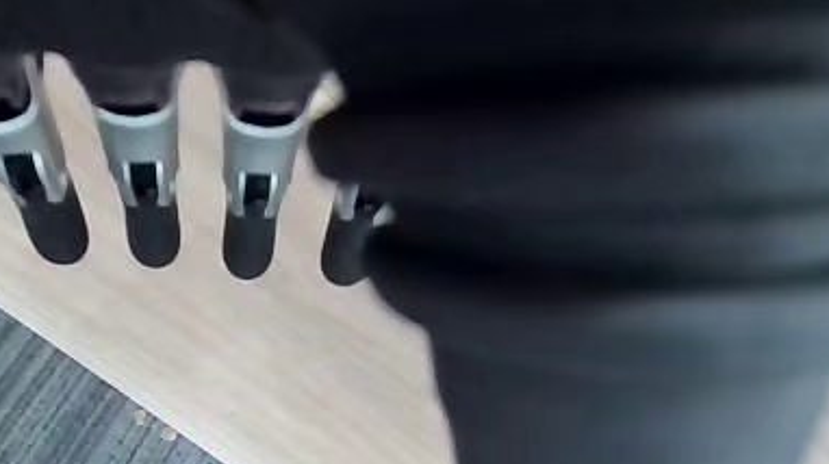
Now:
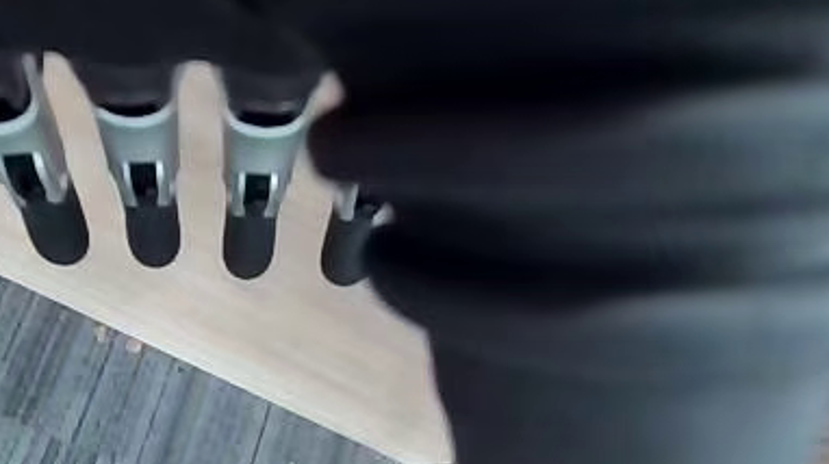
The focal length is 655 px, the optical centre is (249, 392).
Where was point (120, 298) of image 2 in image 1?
[163, 387]
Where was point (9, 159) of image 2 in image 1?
on the gripper
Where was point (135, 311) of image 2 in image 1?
[175, 401]
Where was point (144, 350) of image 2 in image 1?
[178, 440]
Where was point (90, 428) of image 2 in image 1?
out of view
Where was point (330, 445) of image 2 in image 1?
out of view
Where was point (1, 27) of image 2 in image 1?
on the gripper
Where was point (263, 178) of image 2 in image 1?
on the gripper
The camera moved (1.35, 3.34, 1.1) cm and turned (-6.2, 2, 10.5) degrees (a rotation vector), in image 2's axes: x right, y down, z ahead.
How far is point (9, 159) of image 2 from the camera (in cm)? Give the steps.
In image 1: it moves with the camera, so can't triangulate
Depth ≈ 12.9 cm
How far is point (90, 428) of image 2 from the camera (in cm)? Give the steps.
In image 1: out of view, so can't triangulate
Depth ≈ 60.3 cm
